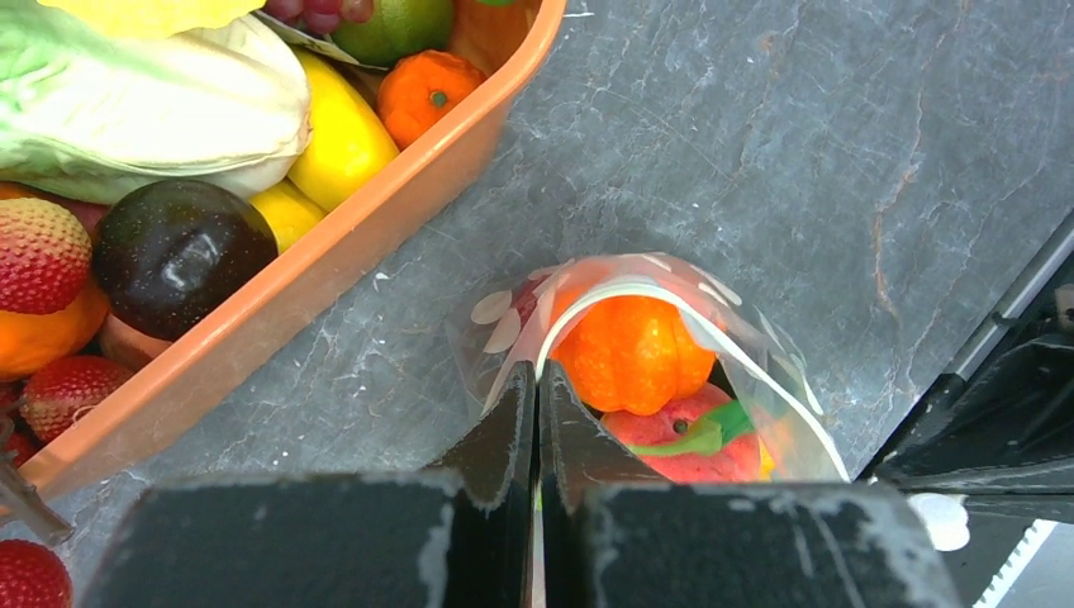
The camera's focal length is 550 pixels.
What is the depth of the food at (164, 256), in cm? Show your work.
Real size ≈ 5.8 cm
Edges: (110, 301), (237, 197)
Apparent size = √((237 - 110)² + (301 - 197)²) = 164 px
Depth = focal length × real size / apparent size = 550 × 5.8 / 164 = 19.5 cm
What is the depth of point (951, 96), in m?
0.428
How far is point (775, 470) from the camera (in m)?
0.212
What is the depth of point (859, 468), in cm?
38.6
